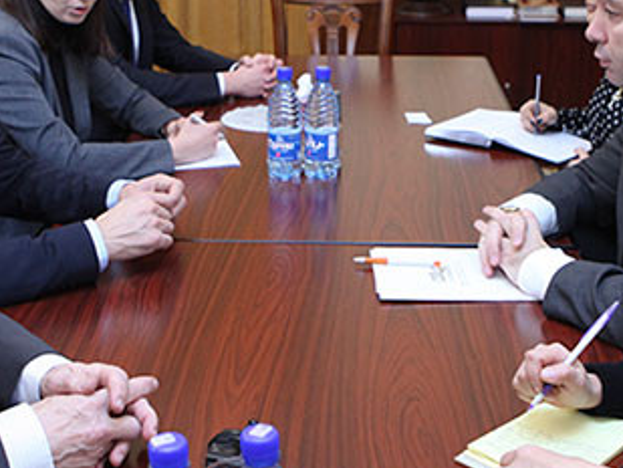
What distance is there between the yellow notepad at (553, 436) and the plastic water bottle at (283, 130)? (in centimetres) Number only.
102
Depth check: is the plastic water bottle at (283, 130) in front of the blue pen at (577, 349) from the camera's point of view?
no
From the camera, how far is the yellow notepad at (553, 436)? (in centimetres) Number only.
162
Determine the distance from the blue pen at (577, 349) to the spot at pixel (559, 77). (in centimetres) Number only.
314
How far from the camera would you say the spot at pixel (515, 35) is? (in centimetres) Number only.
468
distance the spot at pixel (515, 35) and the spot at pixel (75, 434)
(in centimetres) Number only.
333
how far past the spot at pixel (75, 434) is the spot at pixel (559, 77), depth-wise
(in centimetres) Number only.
314
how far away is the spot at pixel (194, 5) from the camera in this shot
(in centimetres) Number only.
520
